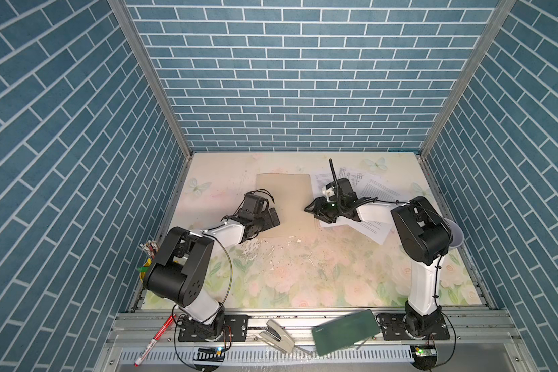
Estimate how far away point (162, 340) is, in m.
0.735
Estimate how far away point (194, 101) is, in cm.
105.7
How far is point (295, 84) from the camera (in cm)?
98.9
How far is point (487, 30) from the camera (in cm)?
83.4
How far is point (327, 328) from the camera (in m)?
0.735
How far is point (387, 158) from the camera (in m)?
1.244
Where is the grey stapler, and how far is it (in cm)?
(274, 333), 72.4 cm
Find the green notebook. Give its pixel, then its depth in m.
(336, 334), 0.738 m
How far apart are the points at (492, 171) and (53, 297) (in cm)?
129.0
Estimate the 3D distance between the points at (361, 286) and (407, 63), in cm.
83.0
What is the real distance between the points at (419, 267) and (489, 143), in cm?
57.8
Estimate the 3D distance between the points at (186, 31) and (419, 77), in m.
0.882
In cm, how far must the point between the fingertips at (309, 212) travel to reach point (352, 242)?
19.9
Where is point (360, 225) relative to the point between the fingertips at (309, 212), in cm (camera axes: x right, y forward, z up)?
20.5, -0.7, -5.1
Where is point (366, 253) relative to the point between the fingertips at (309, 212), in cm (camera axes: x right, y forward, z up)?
20.6, -7.8, -13.9
